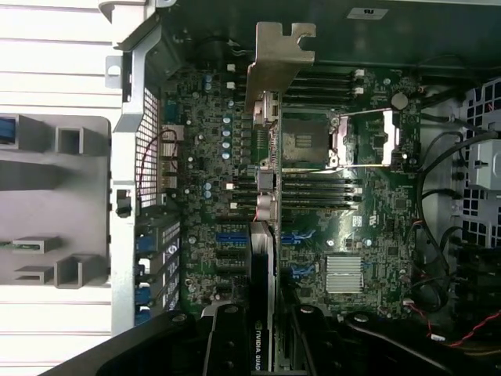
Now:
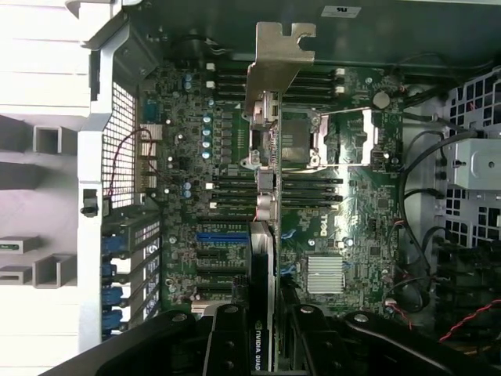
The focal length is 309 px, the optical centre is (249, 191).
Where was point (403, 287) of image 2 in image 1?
[421, 287]
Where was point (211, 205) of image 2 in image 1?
[232, 205]
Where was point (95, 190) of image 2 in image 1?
[126, 191]
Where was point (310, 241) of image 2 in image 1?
[329, 241]
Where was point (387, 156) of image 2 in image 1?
[405, 156]
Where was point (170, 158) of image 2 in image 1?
[190, 159]
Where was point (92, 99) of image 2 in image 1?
[123, 100]
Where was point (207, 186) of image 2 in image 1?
[228, 186]
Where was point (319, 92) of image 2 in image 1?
[338, 93]
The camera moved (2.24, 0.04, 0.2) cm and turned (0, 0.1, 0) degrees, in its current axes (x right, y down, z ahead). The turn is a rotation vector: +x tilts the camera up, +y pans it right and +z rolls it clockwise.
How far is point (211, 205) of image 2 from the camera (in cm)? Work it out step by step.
Same point in image 1: (232, 205)
Lens distortion: small
Corrected for the turn = (232, 205) rotated by (0, -0.1, 0) degrees = (231, 205)
Disparity in x = 231 − 211 = 20 px
Pixels from centre = 231 − 249 = -18 px
Depth = (focal length × move right − pixels from centre × move ahead) ÷ disparity = (309 × 2.24 − (-18) × 0.2) ÷ 20 = (692.16 − (-3.6)) ÷ 20 = 695.76 ÷ 20 = 34.8 cm
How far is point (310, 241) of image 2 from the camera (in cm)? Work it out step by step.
Same point in image 1: (329, 241)
Lens distortion: small
Corrected for the turn = (329, 241) rotated by (0, -0.1, 0) degrees = (328, 241)
Disparity in x = 328 − 310 = 18 px
Pixels from centre = 328 − 249 = 79 px
Depth = (focal length × move right − pixels from centre × move ahead) ÷ disparity = (309 × 2.24 − 79 × 0.2) ÷ 18 = (692.16 − 15.8) ÷ 18 = 676.36 ÷ 18 = 37.6 cm
